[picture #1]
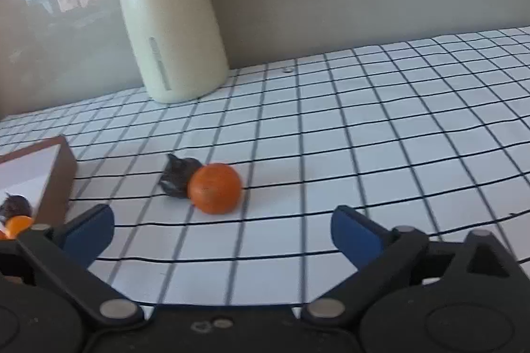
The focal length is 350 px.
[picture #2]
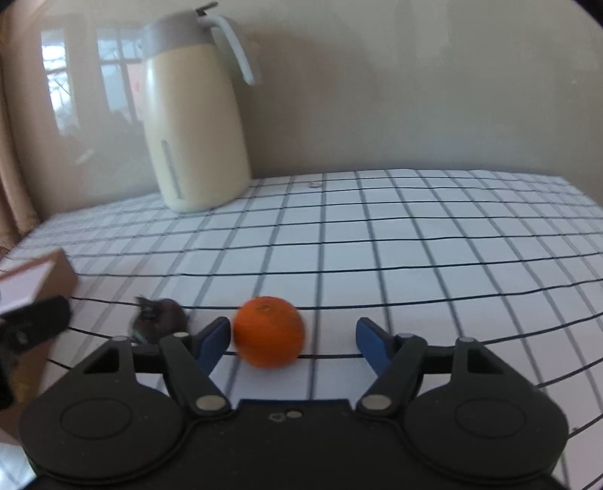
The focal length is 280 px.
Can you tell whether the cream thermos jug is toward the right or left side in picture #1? left
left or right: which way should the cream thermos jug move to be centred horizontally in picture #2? right
